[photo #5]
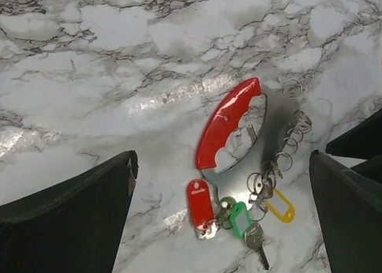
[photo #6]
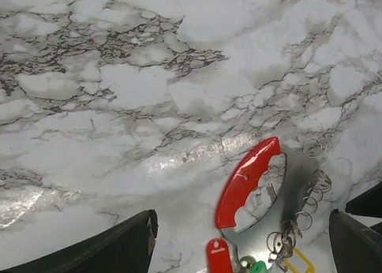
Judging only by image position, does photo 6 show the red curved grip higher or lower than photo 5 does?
lower
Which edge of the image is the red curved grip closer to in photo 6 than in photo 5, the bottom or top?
bottom
